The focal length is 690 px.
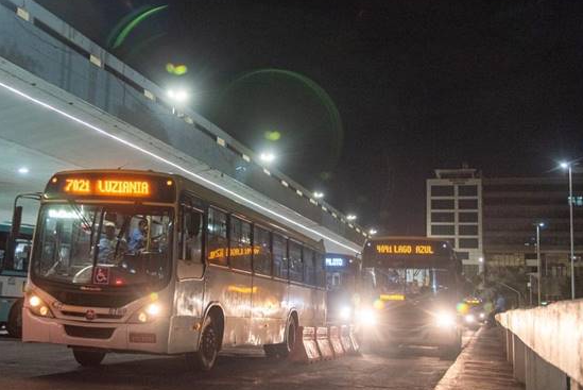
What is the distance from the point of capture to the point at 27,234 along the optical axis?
1883cm

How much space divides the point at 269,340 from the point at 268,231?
7.55 ft

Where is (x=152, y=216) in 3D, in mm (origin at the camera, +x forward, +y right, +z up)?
(10281, -2069, -316)

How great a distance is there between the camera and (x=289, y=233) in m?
16.1

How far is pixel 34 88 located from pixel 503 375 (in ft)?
35.7

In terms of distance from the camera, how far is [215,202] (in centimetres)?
1184

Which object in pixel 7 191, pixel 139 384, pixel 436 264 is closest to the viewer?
pixel 139 384

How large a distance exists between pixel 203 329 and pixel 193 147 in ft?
36.0

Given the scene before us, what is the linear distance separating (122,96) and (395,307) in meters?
9.30

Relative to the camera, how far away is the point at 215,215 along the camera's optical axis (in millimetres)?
11772

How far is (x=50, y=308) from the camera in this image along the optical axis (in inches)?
392

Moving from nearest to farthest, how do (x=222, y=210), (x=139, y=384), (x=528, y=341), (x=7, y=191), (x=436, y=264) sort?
(x=528, y=341) < (x=139, y=384) < (x=222, y=210) < (x=436, y=264) < (x=7, y=191)

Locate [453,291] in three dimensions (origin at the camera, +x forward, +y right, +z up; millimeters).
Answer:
(19011, 4494, -2673)

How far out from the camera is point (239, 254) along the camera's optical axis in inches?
502

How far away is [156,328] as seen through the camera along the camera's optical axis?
9.70m

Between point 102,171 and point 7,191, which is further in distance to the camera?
point 7,191

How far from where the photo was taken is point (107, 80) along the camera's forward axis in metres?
15.7

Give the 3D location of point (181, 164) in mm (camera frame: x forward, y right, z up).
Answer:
(21532, -3440, 959)

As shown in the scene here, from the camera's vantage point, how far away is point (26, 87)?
1329 centimetres

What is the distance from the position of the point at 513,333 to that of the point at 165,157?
11.2m

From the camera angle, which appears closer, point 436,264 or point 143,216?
point 143,216

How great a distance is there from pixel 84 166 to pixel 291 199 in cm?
1491

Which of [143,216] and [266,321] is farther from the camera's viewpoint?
[266,321]
